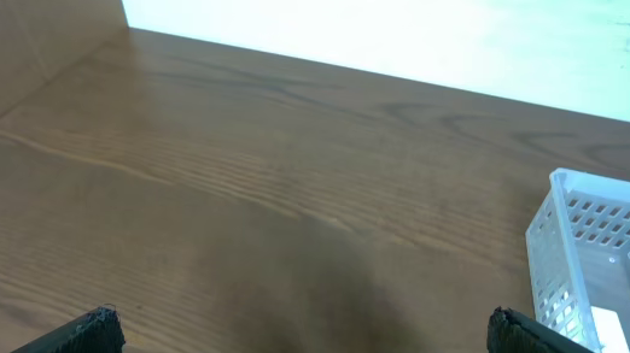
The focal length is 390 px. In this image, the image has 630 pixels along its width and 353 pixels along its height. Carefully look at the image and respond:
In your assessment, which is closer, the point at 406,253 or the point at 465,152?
the point at 406,253

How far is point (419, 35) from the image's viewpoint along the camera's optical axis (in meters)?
0.61

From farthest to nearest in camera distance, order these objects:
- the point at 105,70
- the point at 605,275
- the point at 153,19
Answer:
the point at 153,19
the point at 105,70
the point at 605,275

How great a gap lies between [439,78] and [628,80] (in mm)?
255

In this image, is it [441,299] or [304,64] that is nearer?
[441,299]

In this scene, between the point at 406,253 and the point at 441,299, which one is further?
the point at 406,253

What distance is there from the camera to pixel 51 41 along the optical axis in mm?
597

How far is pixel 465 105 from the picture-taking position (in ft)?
2.04

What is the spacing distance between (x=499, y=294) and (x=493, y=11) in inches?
15.41

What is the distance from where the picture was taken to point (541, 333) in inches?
3.07

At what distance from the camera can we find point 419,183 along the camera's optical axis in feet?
1.62

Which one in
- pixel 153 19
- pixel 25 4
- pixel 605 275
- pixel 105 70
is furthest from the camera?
pixel 153 19

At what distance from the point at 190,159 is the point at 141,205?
0.294 feet

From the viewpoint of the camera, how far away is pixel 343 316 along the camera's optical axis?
36.4cm

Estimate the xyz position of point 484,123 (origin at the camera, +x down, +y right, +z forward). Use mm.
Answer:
(-78, 251, 593)

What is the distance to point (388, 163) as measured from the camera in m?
0.52

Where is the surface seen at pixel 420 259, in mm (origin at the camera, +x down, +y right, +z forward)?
(88, 111, 416)

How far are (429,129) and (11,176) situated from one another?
0.55 meters

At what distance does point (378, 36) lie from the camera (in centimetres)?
63.0

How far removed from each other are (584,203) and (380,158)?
0.23m

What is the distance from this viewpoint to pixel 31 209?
0.43 m

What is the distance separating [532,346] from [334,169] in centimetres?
43.0

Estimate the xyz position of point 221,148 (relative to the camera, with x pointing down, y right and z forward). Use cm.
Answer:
(-3.7, -12.5, 51.9)
